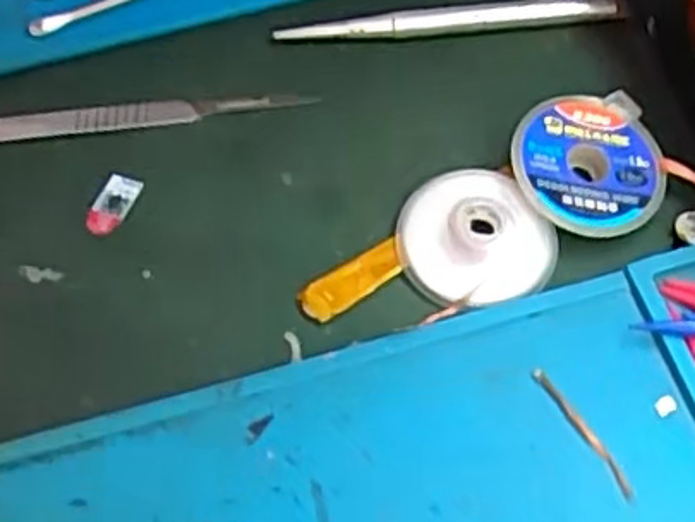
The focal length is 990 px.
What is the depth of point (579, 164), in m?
0.29
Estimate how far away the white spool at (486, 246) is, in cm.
27.9
